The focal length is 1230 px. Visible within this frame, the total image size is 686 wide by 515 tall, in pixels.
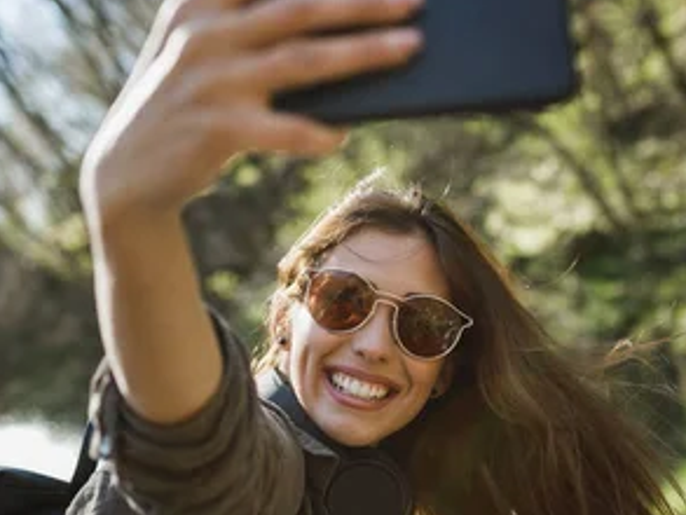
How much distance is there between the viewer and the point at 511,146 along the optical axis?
15.2m

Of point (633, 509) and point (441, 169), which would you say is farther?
point (441, 169)

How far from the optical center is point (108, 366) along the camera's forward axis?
1071 millimetres

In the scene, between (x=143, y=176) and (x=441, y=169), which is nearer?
(x=143, y=176)

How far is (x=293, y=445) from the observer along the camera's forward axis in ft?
4.50

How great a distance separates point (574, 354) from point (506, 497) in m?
0.27

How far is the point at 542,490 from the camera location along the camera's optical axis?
6.56ft

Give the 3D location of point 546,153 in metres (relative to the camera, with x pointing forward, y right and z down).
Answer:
(15.37, 2.49, -1.28)

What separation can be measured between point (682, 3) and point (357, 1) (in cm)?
1655

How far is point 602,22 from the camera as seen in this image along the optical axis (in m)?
14.5

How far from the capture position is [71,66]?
1327cm

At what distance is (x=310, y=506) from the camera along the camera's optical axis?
59.9 inches

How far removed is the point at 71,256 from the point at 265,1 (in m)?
15.0

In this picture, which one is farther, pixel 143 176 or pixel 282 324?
pixel 282 324

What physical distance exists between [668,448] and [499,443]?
0.39m

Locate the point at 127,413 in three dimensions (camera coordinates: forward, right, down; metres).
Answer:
(1.07, -0.19, 0.14)

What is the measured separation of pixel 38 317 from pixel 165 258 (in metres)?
20.9

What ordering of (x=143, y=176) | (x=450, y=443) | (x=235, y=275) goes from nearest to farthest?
1. (x=143, y=176)
2. (x=450, y=443)
3. (x=235, y=275)

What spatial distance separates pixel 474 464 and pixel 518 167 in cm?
1344

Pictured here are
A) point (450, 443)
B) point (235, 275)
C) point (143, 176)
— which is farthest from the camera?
point (235, 275)

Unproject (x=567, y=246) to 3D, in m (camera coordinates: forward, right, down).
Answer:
(15.04, 2.70, -0.12)

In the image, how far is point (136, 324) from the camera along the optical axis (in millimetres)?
995

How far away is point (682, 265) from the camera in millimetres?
13579
